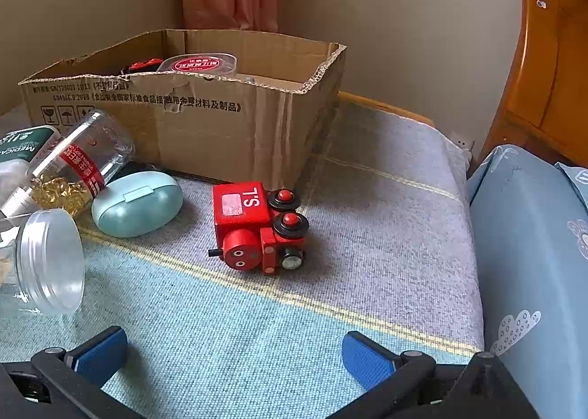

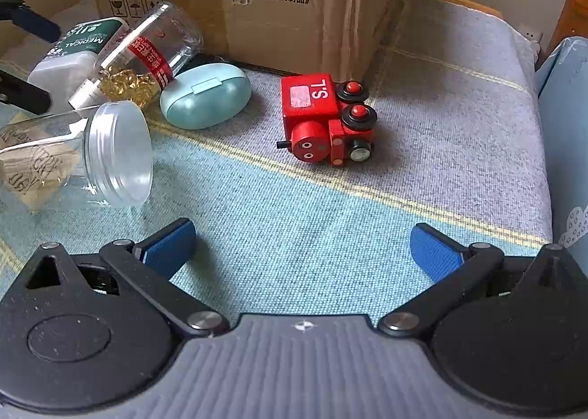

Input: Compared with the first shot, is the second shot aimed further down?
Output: yes
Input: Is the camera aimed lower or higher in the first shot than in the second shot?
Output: higher
